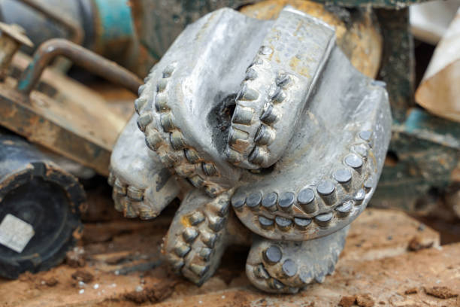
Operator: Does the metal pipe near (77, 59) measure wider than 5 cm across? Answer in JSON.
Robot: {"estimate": false}
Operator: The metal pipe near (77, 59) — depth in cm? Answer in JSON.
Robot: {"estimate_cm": 78.0}
